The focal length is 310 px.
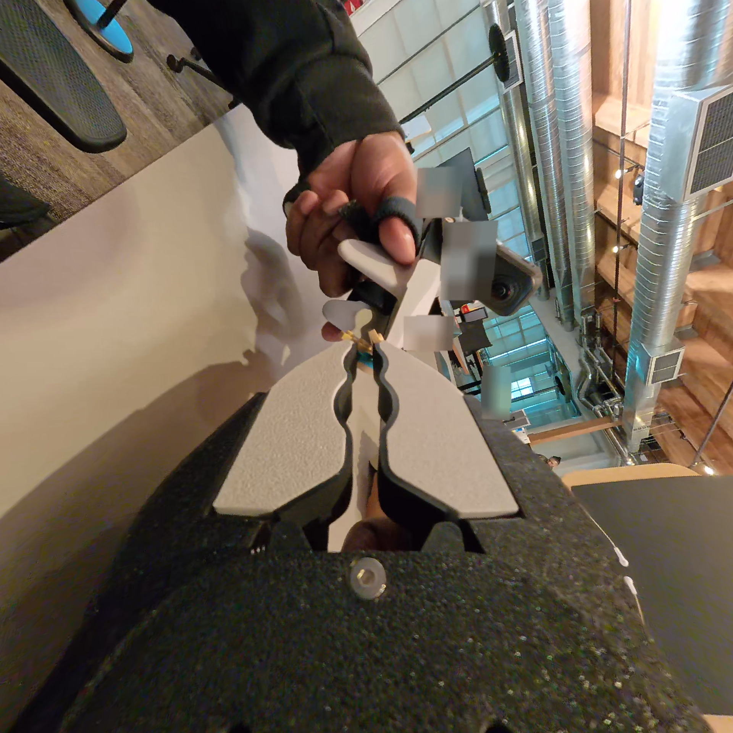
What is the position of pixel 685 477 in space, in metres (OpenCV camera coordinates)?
(0.565, 0.196, 0.545)

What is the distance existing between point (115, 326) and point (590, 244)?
20.137 feet

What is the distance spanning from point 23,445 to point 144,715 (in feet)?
0.29

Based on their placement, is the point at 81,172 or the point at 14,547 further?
the point at 81,172

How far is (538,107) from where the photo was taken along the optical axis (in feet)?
13.70

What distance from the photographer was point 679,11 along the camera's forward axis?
70.57 inches

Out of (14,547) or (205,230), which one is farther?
(205,230)

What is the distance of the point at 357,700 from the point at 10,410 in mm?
115

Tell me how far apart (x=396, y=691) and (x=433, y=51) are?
7.02 meters

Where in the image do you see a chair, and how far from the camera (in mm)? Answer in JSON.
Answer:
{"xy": [59, 79], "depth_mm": 241}

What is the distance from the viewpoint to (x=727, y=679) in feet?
1.24

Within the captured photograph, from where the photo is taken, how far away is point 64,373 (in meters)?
0.10

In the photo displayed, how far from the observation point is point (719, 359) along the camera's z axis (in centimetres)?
367.5

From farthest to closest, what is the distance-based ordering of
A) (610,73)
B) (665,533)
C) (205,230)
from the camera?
(610,73) → (665,533) → (205,230)

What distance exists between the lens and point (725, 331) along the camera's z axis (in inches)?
136.93

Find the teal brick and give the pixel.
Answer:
[365,358]

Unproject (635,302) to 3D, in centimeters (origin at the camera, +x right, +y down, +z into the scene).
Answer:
(303.6, -71.8, 347.6)

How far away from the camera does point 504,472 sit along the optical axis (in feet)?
0.24

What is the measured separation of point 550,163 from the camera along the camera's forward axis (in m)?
4.50
